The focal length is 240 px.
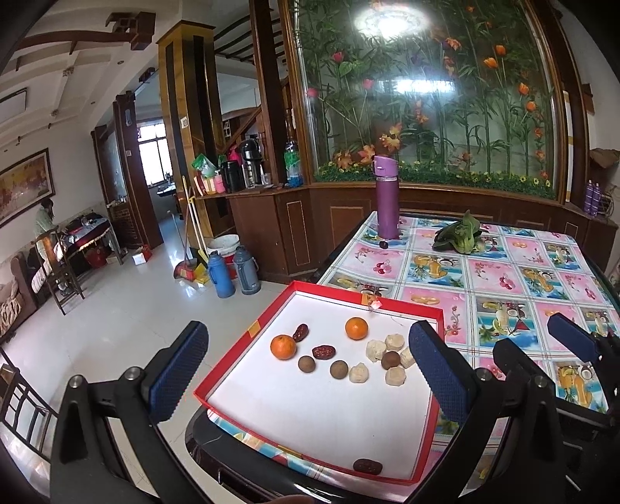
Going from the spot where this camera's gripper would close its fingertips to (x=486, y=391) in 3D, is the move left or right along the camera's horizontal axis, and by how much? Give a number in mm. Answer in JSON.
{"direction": "right", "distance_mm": 60}

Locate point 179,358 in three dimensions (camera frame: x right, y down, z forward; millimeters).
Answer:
(-49, 39, 76)

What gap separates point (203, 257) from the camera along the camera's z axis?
6.850 feet

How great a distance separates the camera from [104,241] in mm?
2820

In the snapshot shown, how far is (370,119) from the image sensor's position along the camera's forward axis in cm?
125.6

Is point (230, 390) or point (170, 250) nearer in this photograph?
point (230, 390)

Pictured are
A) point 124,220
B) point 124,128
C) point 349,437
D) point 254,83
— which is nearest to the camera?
point 349,437

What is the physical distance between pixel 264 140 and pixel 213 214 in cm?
85.7

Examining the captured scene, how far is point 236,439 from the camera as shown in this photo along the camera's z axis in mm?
201

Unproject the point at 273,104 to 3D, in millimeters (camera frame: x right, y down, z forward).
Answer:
(-241, -1068, 1436)

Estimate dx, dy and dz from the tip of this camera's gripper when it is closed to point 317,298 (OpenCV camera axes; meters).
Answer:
(0.017, 0.040, 0.282)

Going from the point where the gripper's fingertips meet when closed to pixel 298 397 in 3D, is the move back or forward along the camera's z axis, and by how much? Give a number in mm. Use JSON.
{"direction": "forward", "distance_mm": 118}

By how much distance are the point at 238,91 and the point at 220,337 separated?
16.330 feet

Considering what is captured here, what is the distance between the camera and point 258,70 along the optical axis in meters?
1.27

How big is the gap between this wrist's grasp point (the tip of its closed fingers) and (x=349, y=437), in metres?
0.18

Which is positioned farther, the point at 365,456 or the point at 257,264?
the point at 257,264

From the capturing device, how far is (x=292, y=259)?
1761 mm

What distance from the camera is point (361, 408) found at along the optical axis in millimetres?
225

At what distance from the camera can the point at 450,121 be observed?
3.493ft

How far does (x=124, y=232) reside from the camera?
3.22 meters

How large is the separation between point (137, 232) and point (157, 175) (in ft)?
6.72

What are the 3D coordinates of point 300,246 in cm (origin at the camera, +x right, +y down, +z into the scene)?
(-4.8, -6.5, 173.8)

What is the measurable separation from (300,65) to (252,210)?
1.10 m

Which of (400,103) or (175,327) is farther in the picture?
(175,327)

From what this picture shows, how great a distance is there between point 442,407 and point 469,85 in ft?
5.32

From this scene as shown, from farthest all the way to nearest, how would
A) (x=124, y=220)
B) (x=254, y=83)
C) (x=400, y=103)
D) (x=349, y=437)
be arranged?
(x=254, y=83) → (x=124, y=220) → (x=400, y=103) → (x=349, y=437)

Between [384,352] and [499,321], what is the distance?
226mm
